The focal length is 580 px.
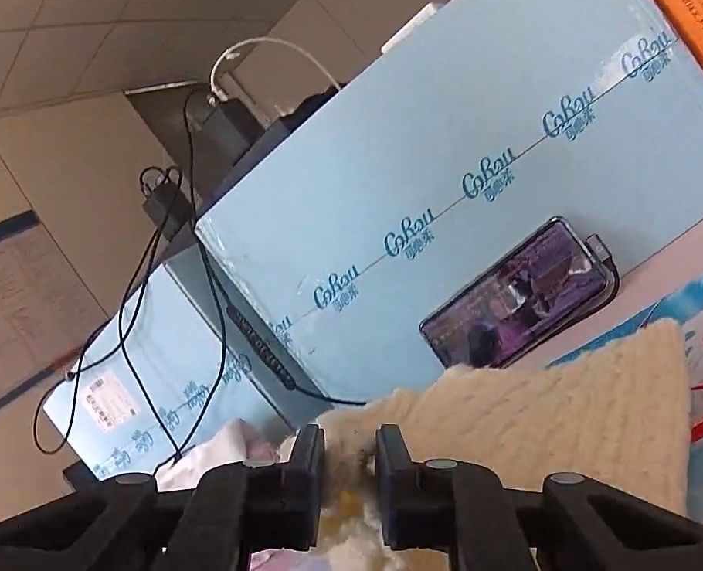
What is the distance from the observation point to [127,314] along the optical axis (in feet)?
2.159

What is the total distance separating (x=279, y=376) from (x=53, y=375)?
211.6 centimetres

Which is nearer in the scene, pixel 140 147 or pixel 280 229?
pixel 280 229

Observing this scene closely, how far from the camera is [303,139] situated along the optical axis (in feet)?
1.682

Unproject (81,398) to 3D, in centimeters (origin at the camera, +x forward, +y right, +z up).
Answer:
(79.5, -40.9, -16.9)

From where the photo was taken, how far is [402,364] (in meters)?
0.545

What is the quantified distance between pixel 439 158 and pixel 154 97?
3.895m

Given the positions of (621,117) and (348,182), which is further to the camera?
(348,182)

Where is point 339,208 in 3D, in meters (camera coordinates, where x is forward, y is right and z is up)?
(0.521, -0.011, 0.070)

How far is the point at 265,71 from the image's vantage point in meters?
4.470

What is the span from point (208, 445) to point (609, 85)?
0.502m

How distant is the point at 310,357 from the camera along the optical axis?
1.876 ft

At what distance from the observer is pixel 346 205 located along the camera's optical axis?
0.519 meters

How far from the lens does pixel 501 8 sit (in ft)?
1.429

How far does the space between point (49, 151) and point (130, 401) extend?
2.741m

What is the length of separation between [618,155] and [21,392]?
2443 mm

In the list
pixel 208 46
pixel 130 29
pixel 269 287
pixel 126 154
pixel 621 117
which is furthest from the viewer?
pixel 208 46

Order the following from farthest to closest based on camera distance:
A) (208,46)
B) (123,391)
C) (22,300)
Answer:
(208,46) > (22,300) > (123,391)

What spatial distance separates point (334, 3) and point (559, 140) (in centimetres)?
414.4

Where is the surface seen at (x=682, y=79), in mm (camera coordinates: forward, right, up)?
(408, 280, 175)

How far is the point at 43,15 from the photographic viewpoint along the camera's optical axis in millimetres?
2290

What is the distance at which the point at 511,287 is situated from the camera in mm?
483
